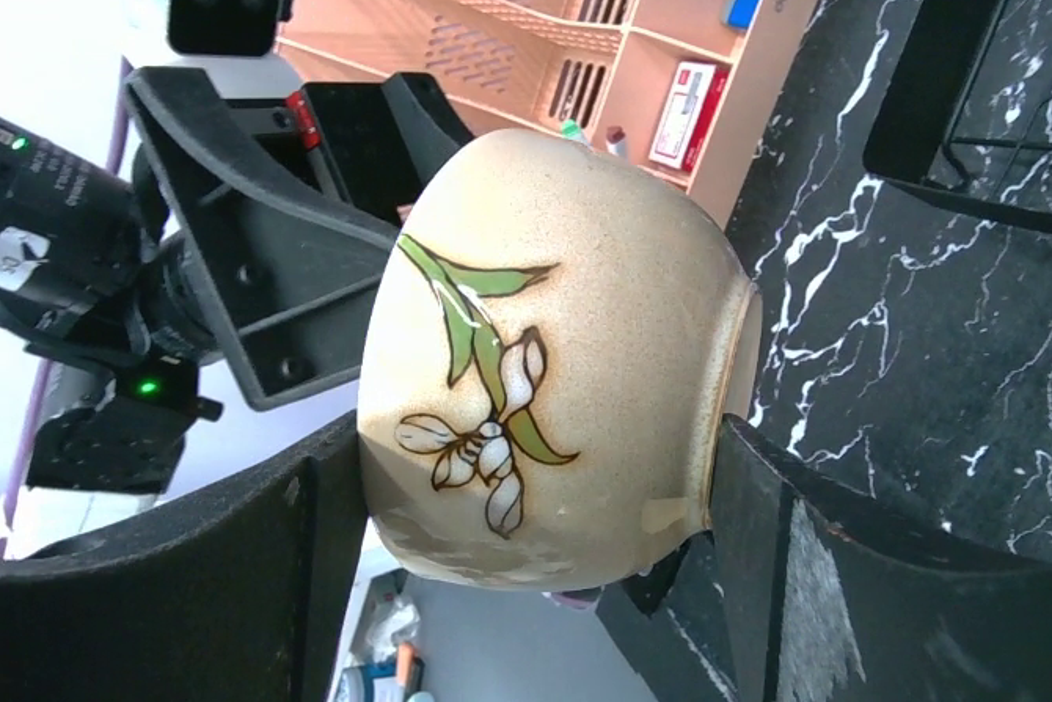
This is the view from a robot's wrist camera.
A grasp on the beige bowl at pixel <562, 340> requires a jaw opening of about 6.9 cm.
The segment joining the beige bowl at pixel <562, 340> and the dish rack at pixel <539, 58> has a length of 62.1 cm.
